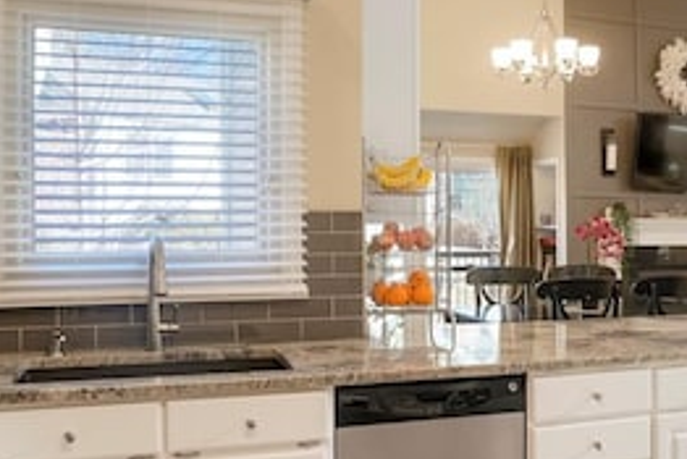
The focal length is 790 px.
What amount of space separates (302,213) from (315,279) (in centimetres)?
26

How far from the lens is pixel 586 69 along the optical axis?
571cm

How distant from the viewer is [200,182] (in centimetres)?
298

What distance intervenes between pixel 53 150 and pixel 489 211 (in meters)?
4.76

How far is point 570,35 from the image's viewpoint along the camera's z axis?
6567 mm

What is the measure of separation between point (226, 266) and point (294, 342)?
1.25 ft

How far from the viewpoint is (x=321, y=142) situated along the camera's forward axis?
10.1 feet

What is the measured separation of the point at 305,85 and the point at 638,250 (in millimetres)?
4562

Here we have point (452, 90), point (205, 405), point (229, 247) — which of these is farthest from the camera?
point (452, 90)

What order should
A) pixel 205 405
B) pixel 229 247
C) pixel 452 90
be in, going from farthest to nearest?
pixel 452 90 → pixel 229 247 → pixel 205 405

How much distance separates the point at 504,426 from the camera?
8.19 ft

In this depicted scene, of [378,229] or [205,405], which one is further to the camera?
[378,229]

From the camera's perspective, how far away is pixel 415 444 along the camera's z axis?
2.44 meters

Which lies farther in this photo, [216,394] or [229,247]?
[229,247]

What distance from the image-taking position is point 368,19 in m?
3.33

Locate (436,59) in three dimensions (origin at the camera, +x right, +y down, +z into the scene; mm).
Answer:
(763, -1347, 6222)

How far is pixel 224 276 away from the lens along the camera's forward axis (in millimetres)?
2992

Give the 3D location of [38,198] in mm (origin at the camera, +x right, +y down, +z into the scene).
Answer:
(-1025, -108, 2868)

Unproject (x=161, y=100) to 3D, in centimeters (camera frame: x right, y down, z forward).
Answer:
(-63, -46, 295)

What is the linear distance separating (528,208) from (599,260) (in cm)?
87

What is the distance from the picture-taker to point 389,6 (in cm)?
335

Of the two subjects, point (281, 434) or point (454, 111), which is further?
point (454, 111)

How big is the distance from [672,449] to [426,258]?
44.8 inches
